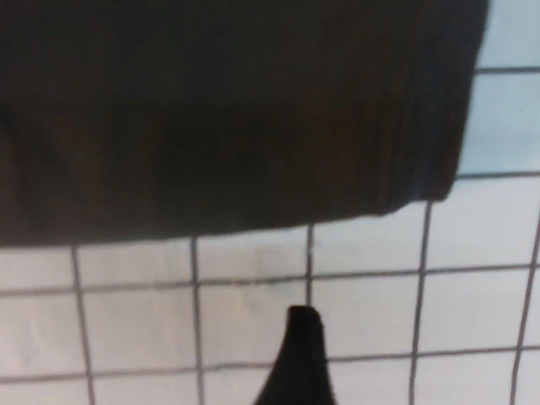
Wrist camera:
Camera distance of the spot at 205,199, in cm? 18.7 centimetres.
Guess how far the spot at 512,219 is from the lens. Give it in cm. 20.6 centimetres.
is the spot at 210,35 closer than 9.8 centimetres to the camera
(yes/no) No.
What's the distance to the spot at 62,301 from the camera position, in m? 0.197 metres.
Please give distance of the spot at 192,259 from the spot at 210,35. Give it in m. 0.083 metres.
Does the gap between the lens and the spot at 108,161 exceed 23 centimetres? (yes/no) No.
